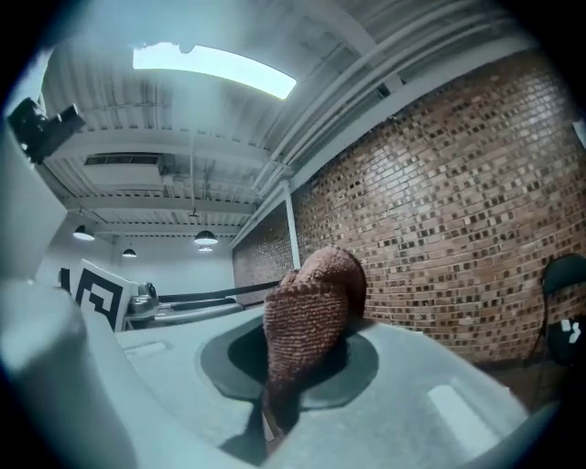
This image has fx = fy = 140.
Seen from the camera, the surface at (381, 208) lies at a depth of 1.15 meters.
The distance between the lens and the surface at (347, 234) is 1.46 meters.
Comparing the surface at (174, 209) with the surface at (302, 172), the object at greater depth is the surface at (174, 209).
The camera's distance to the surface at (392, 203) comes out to 1.07 meters.
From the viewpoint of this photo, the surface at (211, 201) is 3.09 meters away.
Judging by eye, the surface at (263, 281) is 3.32 meters from the camera.
